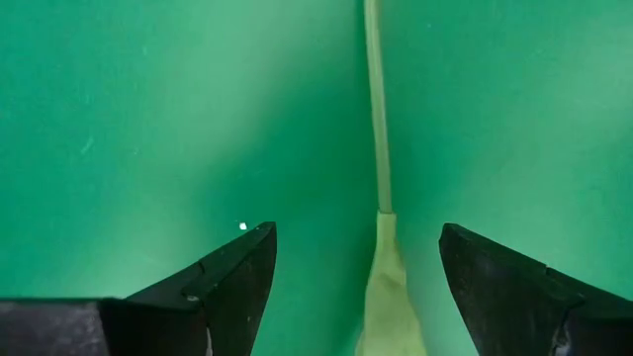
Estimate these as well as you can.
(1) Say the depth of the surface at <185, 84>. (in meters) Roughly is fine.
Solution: 0.11
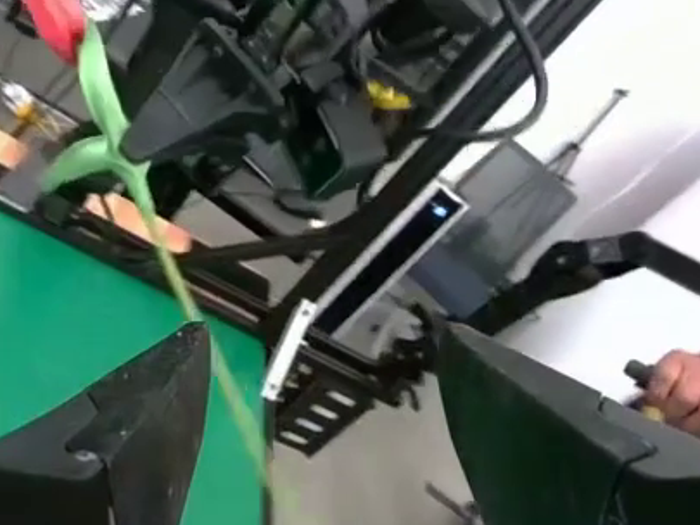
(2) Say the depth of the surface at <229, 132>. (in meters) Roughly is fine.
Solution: 0.28
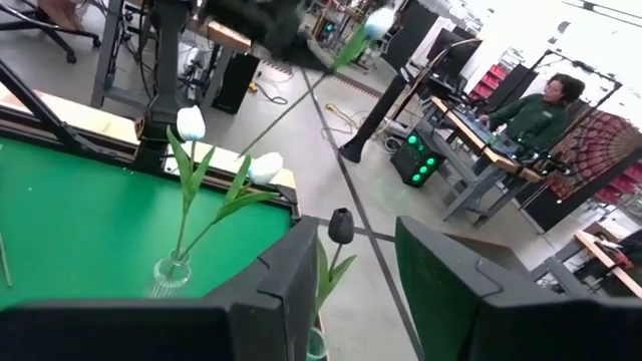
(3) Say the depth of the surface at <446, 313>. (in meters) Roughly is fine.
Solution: 0.07
